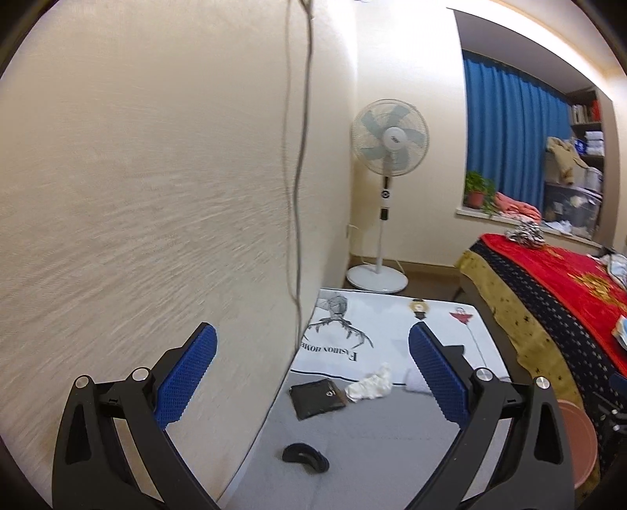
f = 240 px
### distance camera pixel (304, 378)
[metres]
0.406

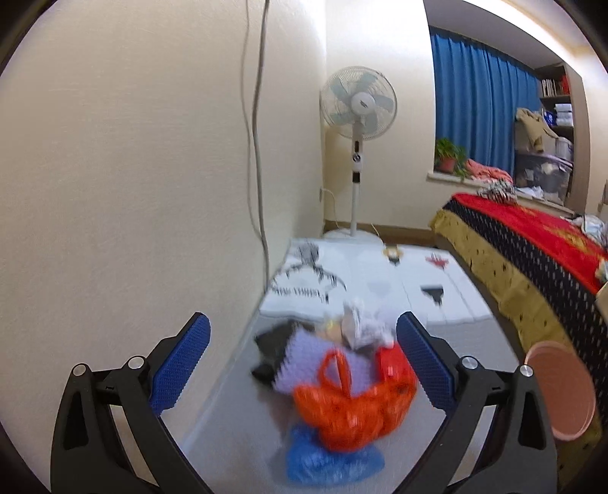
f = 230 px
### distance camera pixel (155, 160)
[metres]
0.152

